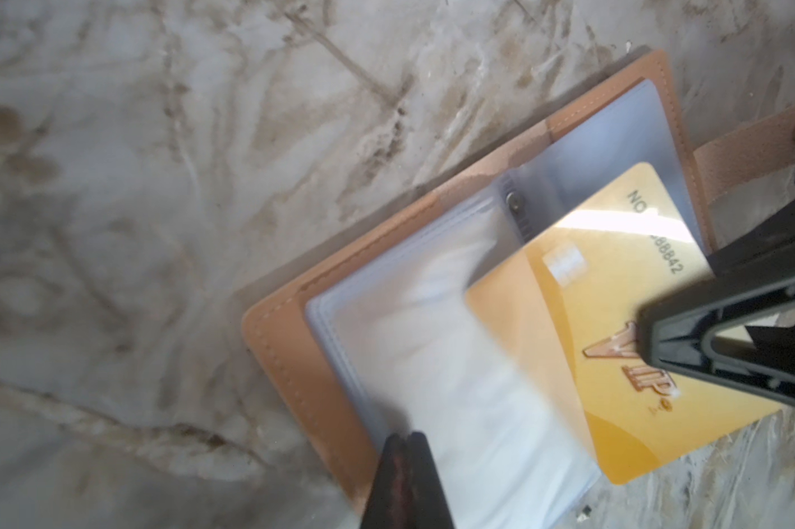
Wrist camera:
- Where is the gold credit card at (620, 297) relative to my fingertips, in my own frame? Reply in plain English.
- Using the gripper's own axes, the move from the fingertips to the gold credit card at (620, 297) is 5.9 cm to the right, 2.8 cm up and 2.3 cm forward.
- Determine the displacement, expressed in the gripper frame, that brings the fingertips to the peach cover at (281, 356). Reply in plain English.
- Reaching the peach cover at (281, 356) means the fingers travel 3.0 cm to the left, 2.4 cm up and 0.7 cm forward.
